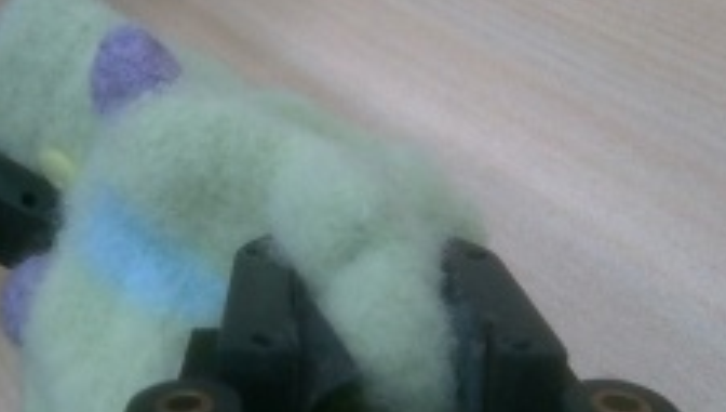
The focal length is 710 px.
Operator: Estimate the camera's range to the spot at (461, 128). A rough figure will do.
Robot: Roughly 150 mm.
Operator: Which is at a greater distance from the camera, the spot at (37, 82) or the spot at (578, 147)?
Robot: The spot at (578, 147) is further away.
Operator: What's the depth of the sock seen at (254, 180) in this frame? A rough figure will do.
Robot: Somewhere near 87 mm.
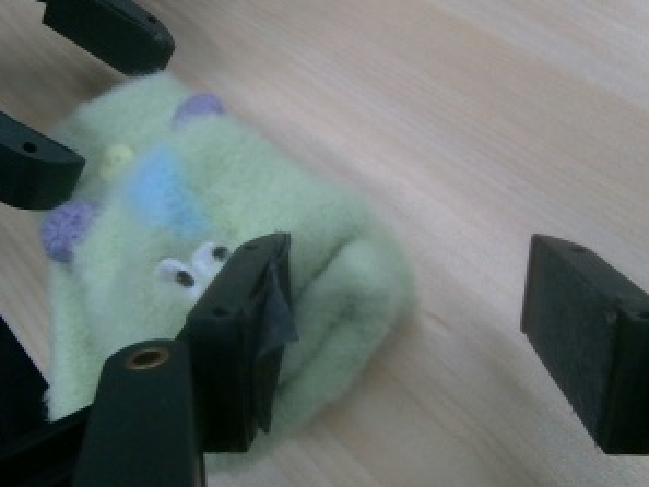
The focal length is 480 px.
Operator: Estimate the camera's range to the fuzzy pale-green folded cloth seen at (230, 226). A rough figure will do.
Robot: Roughly 103 mm.
Operator: Which is at a greater distance from the camera, the spot at (40, 348) or the spot at (103, 184)?
Robot: The spot at (40, 348) is further away.
Operator: What's the depth of the spot at (278, 411) in this frame? A rough figure will do.
Robot: Somewhere near 101 mm.
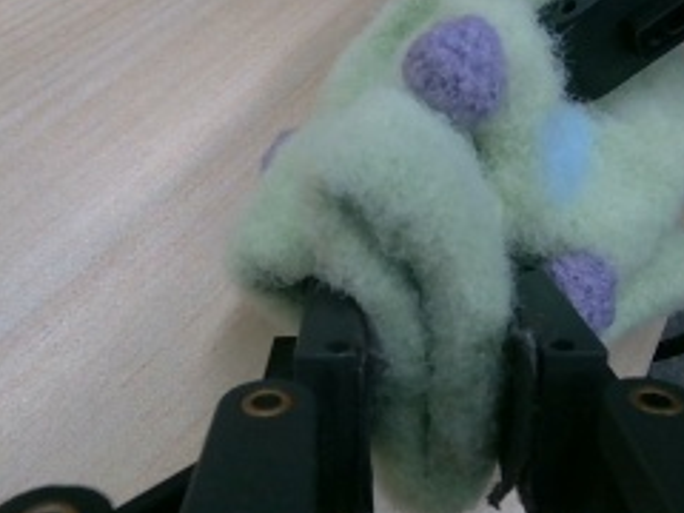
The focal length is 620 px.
Operator: Estimate the camera's range to the sock seen at (440, 203). A rough figure will do.
Robot: Roughly 75 mm.
Operator: Which is at a greater distance from the camera, the spot at (269, 9) or the spot at (198, 314)?
Robot: The spot at (269, 9) is further away.
Operator: What's the depth of the spot at (209, 47) in this frame? A rough figure will do.
Robot: Somewhere near 145 mm.
